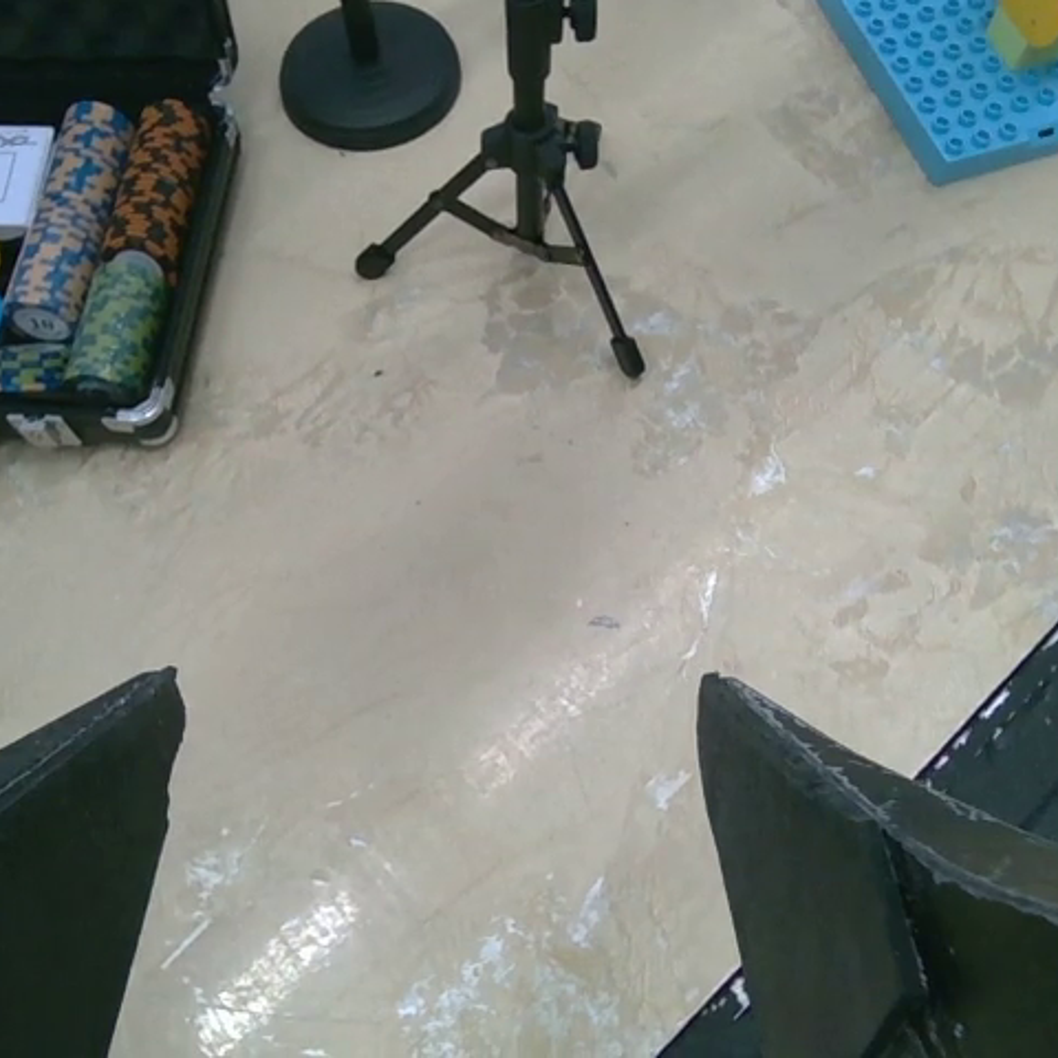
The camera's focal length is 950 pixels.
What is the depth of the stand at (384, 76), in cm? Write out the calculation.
Actual size ~ 10.7 cm
Edge pixels: (281, 76), (459, 76)
Apparent size = 459 - 281 = 178 px
Depth = focal length * actual size / apparent size = 950 * 10.7 / 178 = 57.1 cm
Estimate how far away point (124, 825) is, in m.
0.122
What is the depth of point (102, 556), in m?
0.466
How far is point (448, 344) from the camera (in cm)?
50.4
